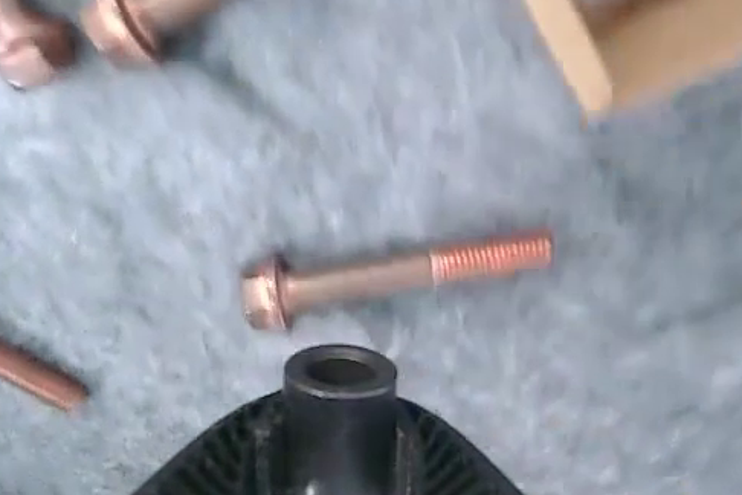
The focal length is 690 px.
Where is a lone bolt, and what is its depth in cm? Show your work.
Location: (390, 278)
Edges: (241, 297), (549, 263)
Size in pixels = √((549 - 241)² + (297 - 263)²) = 310 px
Real size ≈ 7.5 cm
Distance from the camera = focal length · real size / size in pixels = 690 · 7.5 / 310 = 16.7 cm
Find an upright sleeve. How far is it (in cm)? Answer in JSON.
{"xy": [339, 465], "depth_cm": 11.0}
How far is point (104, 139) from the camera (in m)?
0.160
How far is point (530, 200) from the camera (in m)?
0.160
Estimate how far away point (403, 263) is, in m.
0.166
